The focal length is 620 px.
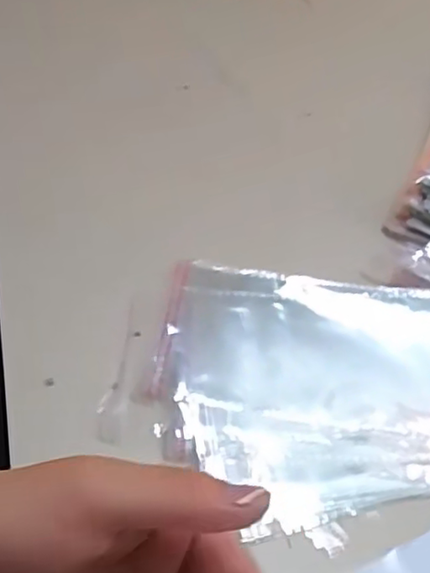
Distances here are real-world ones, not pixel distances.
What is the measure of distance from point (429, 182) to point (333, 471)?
21.7 cm

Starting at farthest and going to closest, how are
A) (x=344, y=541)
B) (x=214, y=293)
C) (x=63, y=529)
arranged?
(x=214, y=293) > (x=344, y=541) > (x=63, y=529)

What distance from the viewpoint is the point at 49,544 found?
0.658ft

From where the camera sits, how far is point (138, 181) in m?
1.260

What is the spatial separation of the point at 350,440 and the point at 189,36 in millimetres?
714

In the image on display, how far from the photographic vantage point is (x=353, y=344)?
1.220ft

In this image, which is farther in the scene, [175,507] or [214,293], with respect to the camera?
[214,293]

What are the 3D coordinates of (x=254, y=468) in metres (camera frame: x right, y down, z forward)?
(0.021, 0.093, 0.320)

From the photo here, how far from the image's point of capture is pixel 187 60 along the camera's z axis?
0.953m

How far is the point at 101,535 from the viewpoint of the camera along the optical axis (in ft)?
0.684

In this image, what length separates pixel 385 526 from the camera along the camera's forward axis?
30.9 centimetres

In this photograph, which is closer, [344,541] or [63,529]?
[63,529]

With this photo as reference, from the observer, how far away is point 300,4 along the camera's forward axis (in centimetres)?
75.8

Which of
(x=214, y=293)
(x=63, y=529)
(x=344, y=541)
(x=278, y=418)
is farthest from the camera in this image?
(x=214, y=293)

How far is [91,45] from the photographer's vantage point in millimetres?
1046

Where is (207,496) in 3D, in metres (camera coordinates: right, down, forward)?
(-0.002, 0.069, 0.207)

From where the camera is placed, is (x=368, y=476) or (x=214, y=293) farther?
(x=214, y=293)

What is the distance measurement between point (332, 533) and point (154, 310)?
15.7cm

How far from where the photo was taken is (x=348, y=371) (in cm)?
36.1

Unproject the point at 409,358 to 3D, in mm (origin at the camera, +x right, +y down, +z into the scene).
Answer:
(117, 43, 367)

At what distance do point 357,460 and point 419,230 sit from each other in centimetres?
18.5

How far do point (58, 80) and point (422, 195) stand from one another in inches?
36.11

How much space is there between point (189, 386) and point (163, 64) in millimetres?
777
